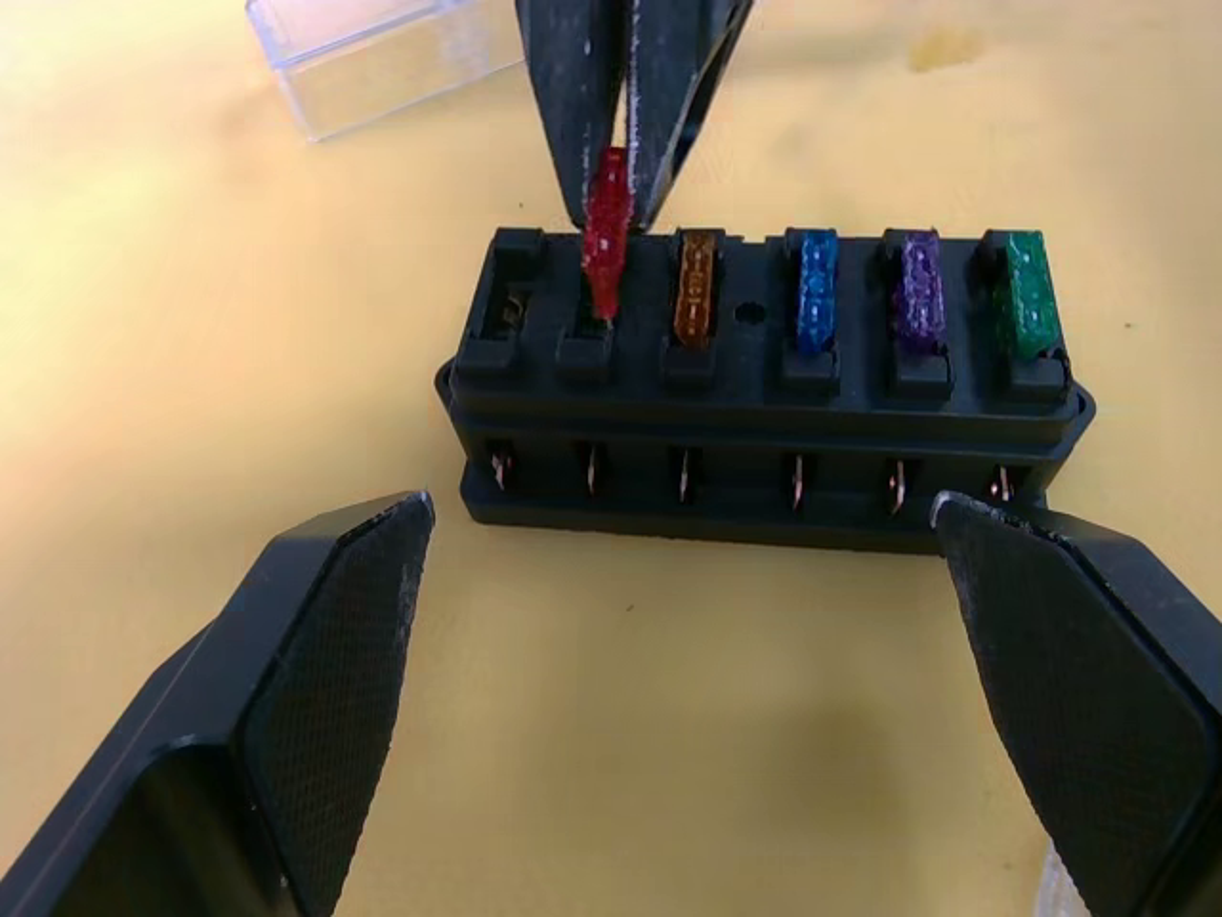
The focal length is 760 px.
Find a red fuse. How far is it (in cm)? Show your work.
Position in the image: (604, 230)
Endpoints: (595, 316), (618, 146)
Size in pixels = √((618 - 595)² + (316 - 146)²) = 172 px
True size ≈ 2.5 cm
Distance from the camera = focal length · true size / size in pixels = 760 · 2.5 / 172 = 11.0 cm
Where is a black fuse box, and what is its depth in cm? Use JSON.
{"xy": [766, 413], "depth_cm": 11.1}
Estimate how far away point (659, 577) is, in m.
0.13
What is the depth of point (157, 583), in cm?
13.6
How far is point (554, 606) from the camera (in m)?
0.13
